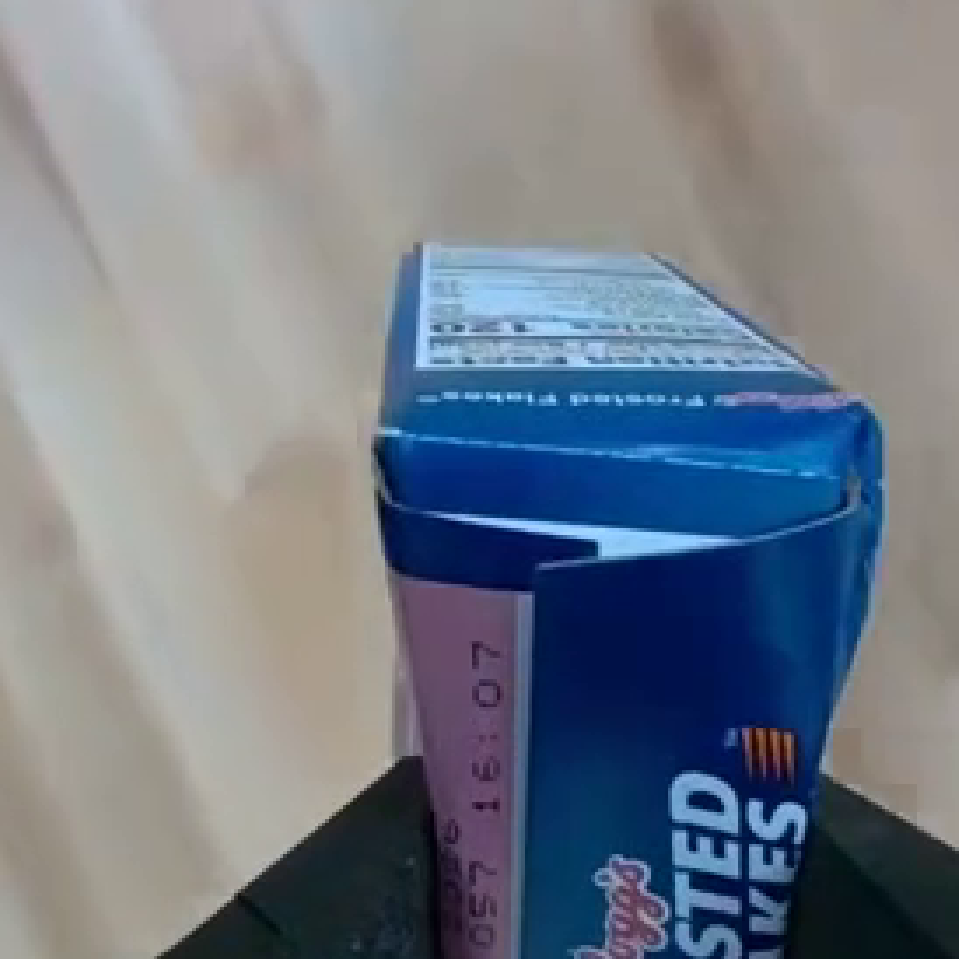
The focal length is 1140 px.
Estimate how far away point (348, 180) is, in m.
0.35
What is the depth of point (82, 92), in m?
0.37
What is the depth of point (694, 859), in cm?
8.5
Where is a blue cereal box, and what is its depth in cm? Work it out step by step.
Pixel: (631, 470)
Endpoints: (421, 733), (827, 733)
Span in the image = 827 - 421 = 406 px
Actual span: about 3.0 cm
Distance from the camera = focal length * actual span / span in the image = 1140 * 3.0 / 406 = 8.4 cm
